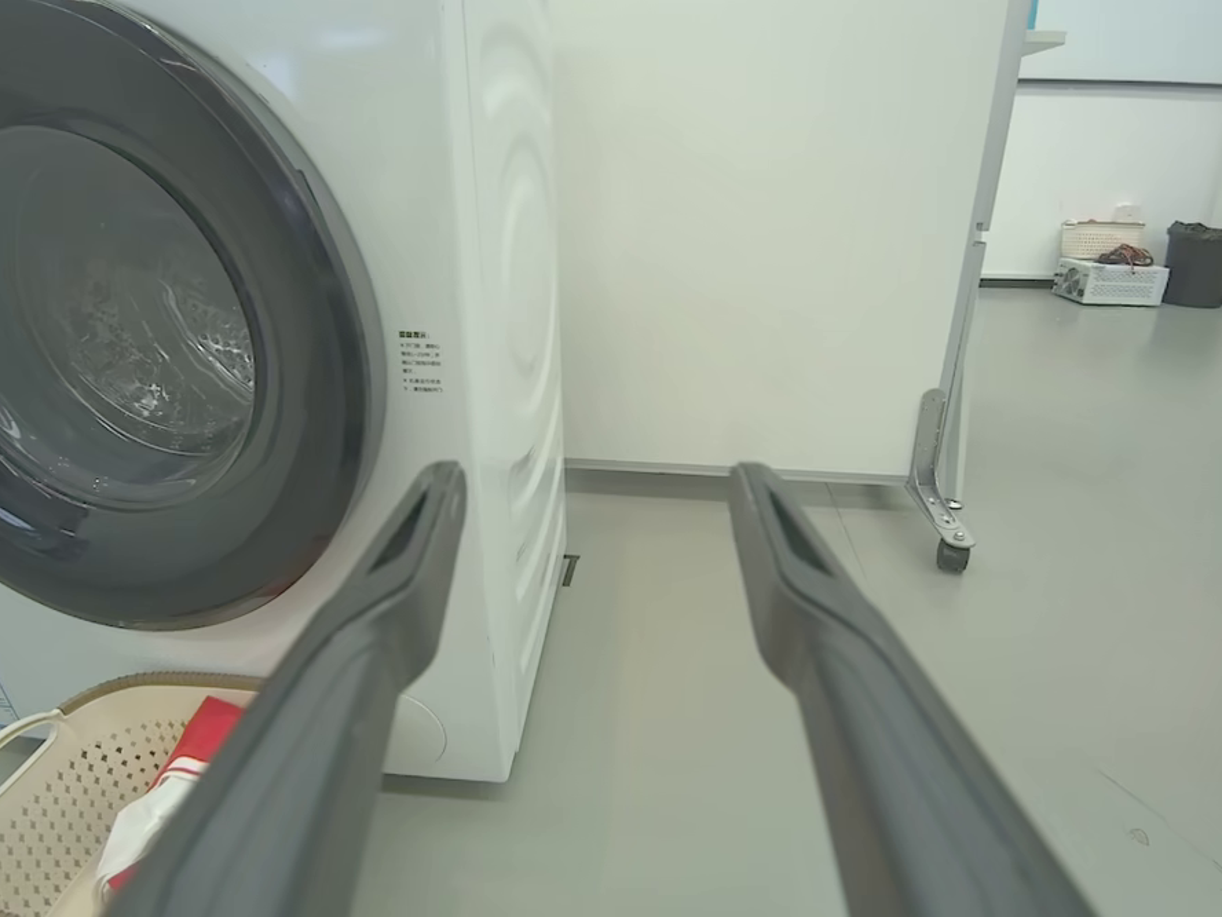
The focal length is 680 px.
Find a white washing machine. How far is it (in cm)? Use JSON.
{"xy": [139, 161], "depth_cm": 42.0}
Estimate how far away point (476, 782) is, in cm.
72.2
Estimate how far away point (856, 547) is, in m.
1.129
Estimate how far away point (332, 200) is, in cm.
45.4
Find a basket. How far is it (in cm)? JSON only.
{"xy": [1087, 237], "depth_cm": 308.3}
